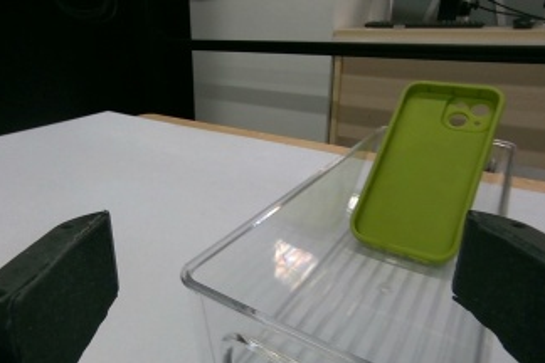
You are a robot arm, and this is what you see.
Query: Determine whether the lime-green soft plastic phone case at [416, 199] is wider than 5 cm.
Result: yes
Query: Guess how far the lime-green soft plastic phone case at [416, 199] is from the lens. Use centimetres.
Result: roughly 27.2 cm
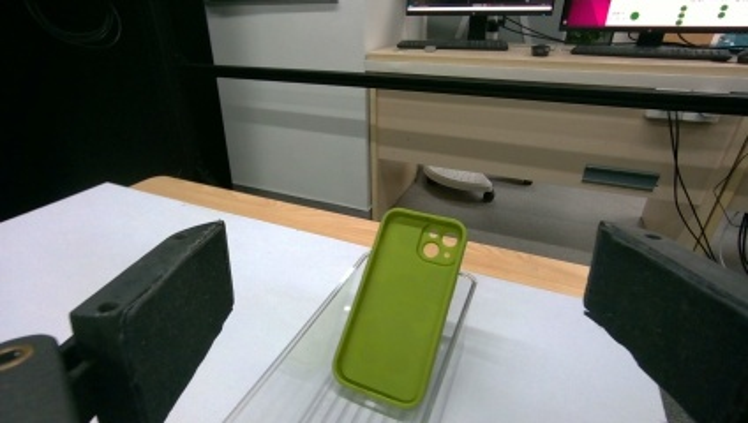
Query: Guess how far the lime-green soft plastic phone case at [385, 356] is from the lens. Use centimetres.
Result: roughly 29.8 cm
